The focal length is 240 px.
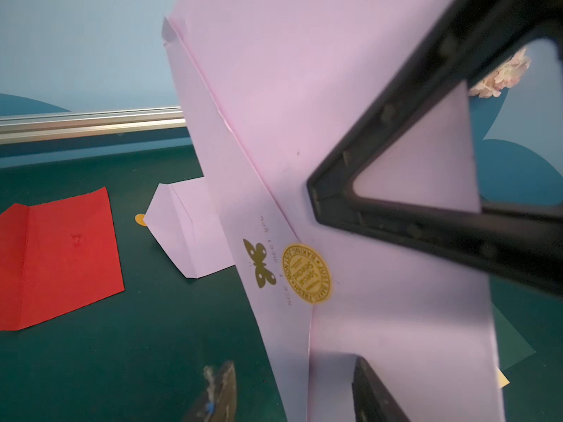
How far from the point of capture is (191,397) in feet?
0.810

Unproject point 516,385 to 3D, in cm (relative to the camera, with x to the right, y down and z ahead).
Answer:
(30.3, 20.9, 27.0)

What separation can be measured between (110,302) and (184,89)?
300 mm

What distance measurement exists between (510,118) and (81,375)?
838mm

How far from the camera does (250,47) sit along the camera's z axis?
0.305ft

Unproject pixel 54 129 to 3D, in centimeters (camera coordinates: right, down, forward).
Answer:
(-38.7, -13.0, 43.8)

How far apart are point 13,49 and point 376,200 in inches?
22.83

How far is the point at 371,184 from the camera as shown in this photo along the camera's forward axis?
6.3 cm

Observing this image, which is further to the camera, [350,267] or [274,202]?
[274,202]

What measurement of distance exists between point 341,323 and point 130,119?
0.531 metres

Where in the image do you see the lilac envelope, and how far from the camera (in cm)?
(291, 91), 8.2 cm

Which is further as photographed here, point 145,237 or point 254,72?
point 145,237

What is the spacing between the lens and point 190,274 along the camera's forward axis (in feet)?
1.117

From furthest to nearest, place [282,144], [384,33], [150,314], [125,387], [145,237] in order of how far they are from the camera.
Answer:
[145,237] > [150,314] > [125,387] > [282,144] > [384,33]

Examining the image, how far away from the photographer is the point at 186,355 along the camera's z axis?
10.79 inches

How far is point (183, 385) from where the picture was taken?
25.4cm

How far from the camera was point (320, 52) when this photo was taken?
0.231 ft

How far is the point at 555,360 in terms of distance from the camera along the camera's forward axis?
0.964 ft
